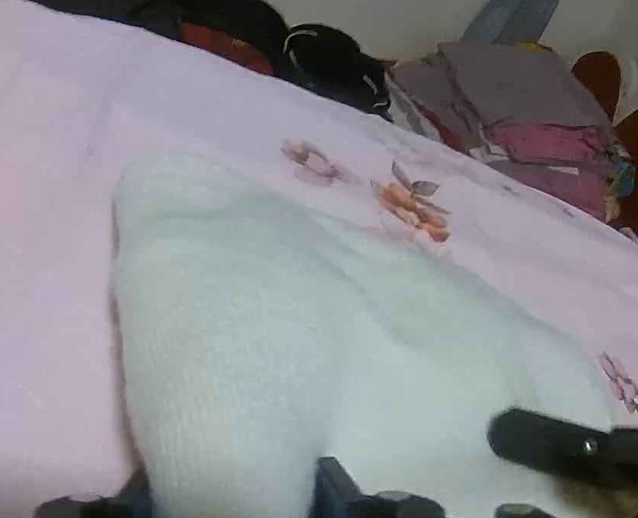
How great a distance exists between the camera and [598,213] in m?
1.497

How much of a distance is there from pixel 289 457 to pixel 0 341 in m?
0.119

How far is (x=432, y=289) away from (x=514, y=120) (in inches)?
54.40

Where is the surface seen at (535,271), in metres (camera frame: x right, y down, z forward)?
(0.176, 0.006, 0.440)

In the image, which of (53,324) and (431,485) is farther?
(53,324)

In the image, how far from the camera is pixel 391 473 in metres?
0.174

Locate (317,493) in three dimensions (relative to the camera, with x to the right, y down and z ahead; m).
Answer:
(0.001, 0.061, 0.141)

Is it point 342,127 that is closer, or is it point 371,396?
point 371,396

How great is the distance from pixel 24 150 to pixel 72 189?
0.040m

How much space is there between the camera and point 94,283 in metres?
0.227

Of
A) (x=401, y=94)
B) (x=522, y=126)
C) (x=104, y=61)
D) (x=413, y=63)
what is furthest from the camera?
(x=413, y=63)

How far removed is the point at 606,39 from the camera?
6.234 feet

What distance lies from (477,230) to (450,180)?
72 millimetres

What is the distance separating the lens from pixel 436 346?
22.3 cm

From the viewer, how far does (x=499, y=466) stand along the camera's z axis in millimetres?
197

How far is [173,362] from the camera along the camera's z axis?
155 mm

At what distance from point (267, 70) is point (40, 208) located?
90.6 cm

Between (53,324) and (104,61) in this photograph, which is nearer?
(53,324)

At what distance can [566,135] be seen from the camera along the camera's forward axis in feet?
4.819

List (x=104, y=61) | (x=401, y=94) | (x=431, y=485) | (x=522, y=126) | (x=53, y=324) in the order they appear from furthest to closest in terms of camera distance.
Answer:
(x=401, y=94) > (x=522, y=126) > (x=104, y=61) > (x=53, y=324) > (x=431, y=485)

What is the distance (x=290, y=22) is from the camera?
70.73 inches

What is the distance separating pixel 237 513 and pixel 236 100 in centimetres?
34.5

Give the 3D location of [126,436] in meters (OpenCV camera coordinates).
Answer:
(-0.066, 0.061, 0.183)
